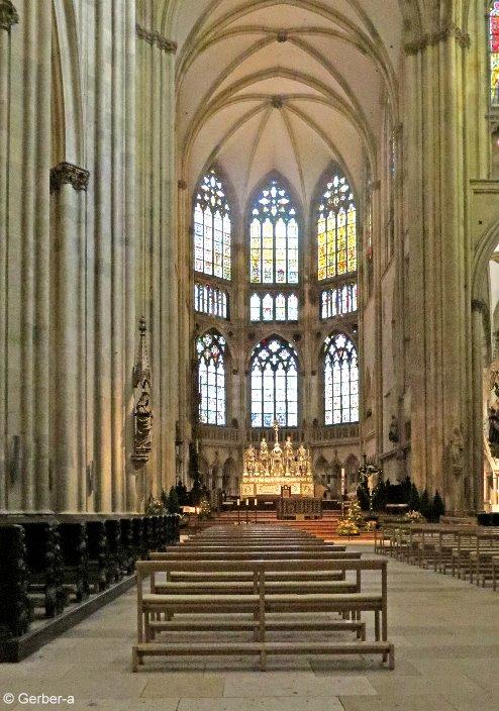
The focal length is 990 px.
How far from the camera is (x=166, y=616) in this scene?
301 inches

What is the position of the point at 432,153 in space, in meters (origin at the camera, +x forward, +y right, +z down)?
(34.91, 6.45, -7.13)

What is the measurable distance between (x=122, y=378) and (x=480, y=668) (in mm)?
15413

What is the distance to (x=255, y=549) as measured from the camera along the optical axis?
8391 mm

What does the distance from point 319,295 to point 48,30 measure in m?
47.3

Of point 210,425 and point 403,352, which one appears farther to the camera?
point 210,425

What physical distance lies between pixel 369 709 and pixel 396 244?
126 feet

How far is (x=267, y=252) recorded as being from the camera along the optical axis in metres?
61.6

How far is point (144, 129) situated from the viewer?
32844mm

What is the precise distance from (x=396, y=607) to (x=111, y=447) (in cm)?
1107

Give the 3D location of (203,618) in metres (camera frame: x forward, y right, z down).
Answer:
(8.50, -0.39, 2.25)

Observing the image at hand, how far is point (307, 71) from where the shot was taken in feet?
166

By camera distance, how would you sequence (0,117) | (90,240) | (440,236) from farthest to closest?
(440,236)
(90,240)
(0,117)

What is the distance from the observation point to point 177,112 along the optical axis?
48.9 meters

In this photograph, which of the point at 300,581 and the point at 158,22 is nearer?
the point at 300,581

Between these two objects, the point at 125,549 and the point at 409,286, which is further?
the point at 409,286

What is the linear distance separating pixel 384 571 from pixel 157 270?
27.1 m

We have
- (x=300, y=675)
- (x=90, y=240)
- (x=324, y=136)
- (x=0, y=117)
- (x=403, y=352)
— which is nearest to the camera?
(x=300, y=675)

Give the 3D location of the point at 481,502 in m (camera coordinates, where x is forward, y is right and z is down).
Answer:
(32.88, 7.68, 4.87)

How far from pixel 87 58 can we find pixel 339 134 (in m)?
37.3

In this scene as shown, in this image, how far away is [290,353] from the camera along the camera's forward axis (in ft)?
198

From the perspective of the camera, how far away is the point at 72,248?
18094 millimetres

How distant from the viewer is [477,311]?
34.5 meters
